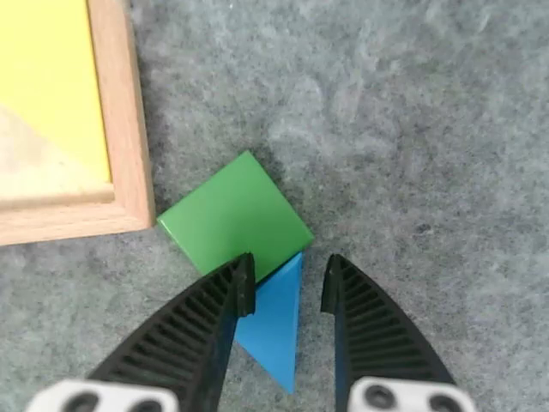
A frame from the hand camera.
<question>Suppose the yellow triangle located at (48,79) is moved to where the green square now sits. Which way does it go in the image, left or right?</question>
<answer>right</answer>
<question>Where would the yellow triangle located at (48,79) land, top or bottom, once the image is given a quarter-turn counterclockwise?</question>
<answer>bottom</answer>
